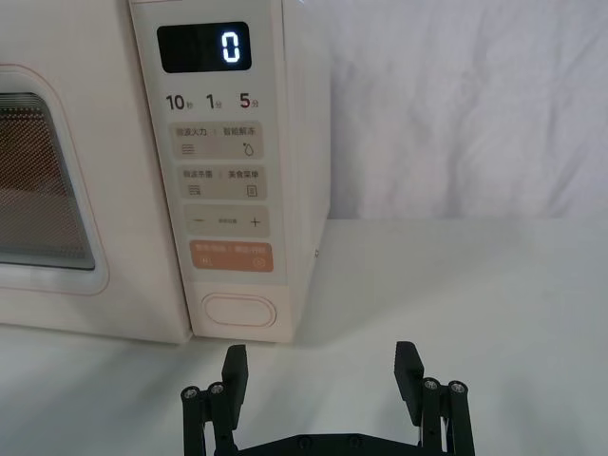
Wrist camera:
The length of the button seen at column 239, row 310 is what? -> 2.2 inches
The button seen at column 239, row 310 is how far from the camera? -> 10.9 inches
